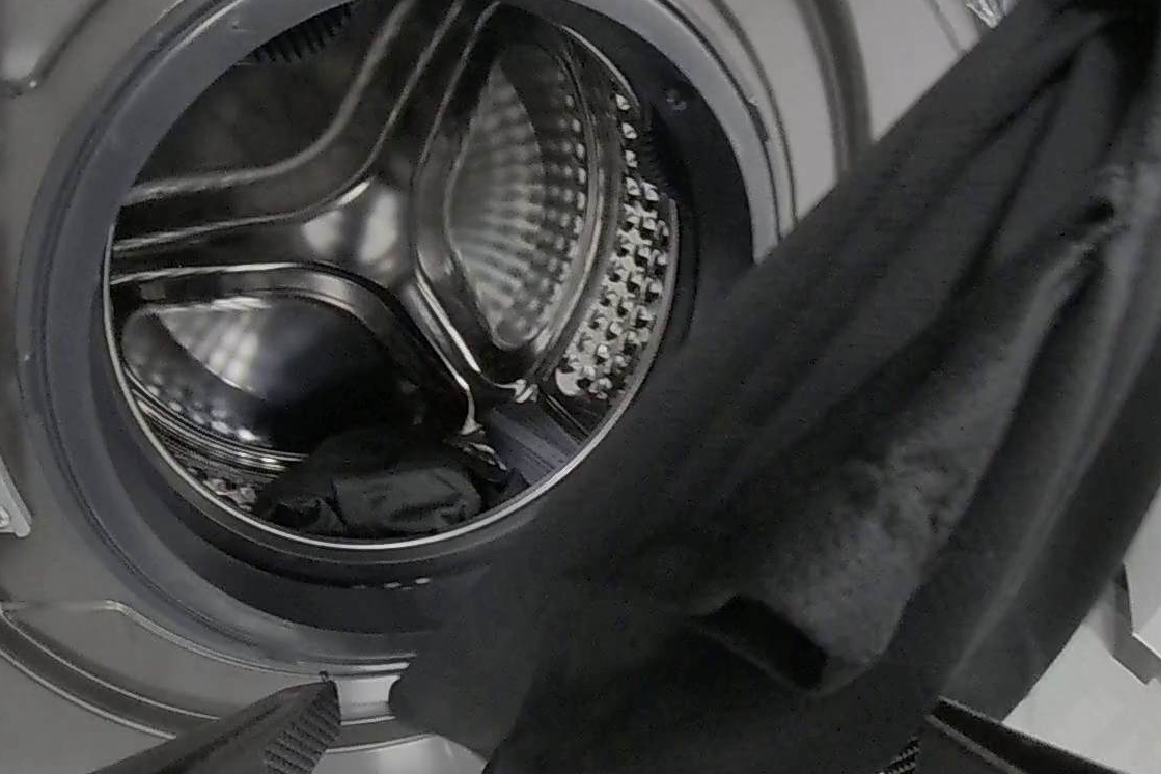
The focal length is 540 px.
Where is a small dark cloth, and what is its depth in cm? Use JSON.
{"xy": [371, 480], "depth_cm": 33.3}
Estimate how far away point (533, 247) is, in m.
0.529
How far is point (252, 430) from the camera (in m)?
0.452
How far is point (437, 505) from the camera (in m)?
0.350
